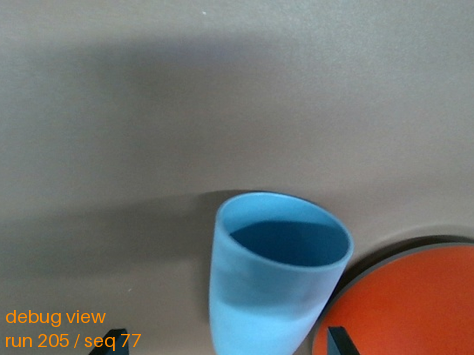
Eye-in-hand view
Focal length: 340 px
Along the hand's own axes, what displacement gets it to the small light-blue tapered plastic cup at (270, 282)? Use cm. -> 2.1 to the right / 2.3 up / 0.6 forward
